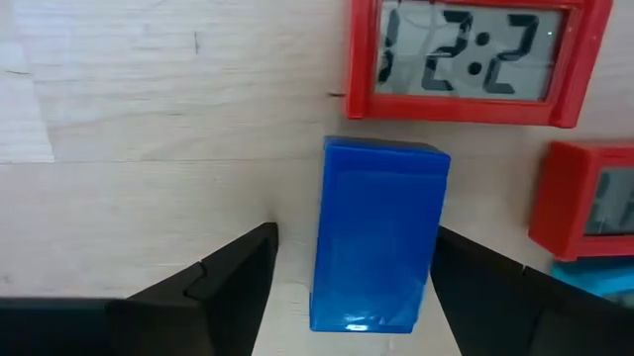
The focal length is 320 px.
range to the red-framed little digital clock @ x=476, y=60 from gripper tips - 0.065 metres
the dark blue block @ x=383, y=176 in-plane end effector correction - Right: 0.006 metres, up: 0.029 metres
